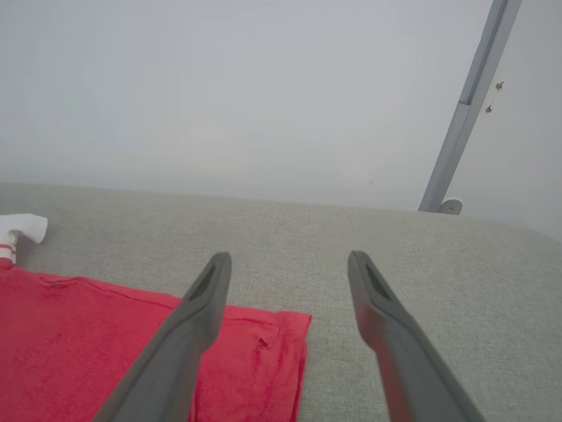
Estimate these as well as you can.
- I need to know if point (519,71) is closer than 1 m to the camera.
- Yep.
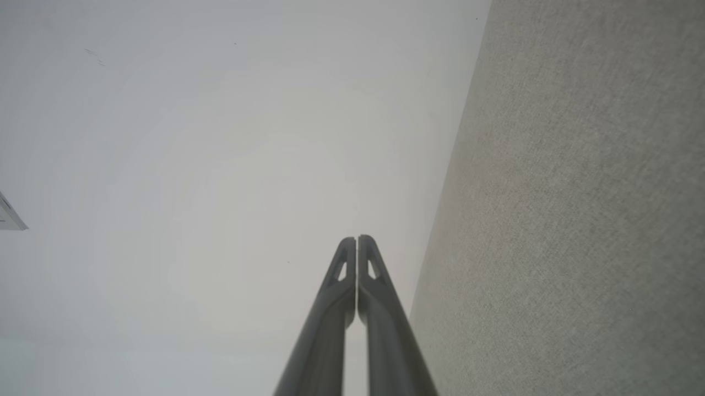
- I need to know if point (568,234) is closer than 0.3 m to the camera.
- Yep.
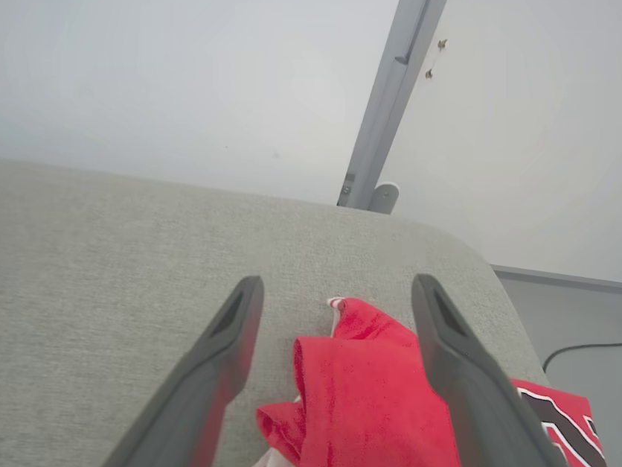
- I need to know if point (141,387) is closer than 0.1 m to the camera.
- Nope.
